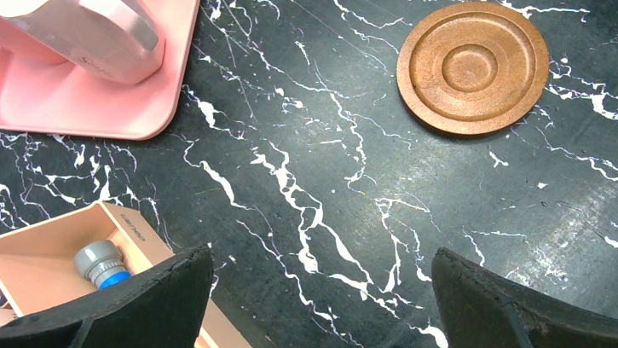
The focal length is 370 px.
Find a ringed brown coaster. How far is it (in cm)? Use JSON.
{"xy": [472, 68], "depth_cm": 27.9}
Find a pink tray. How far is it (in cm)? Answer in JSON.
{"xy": [45, 98], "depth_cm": 36.8}
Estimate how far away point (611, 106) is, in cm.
26.0
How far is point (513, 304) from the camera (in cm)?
8.7
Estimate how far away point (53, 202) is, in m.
0.346
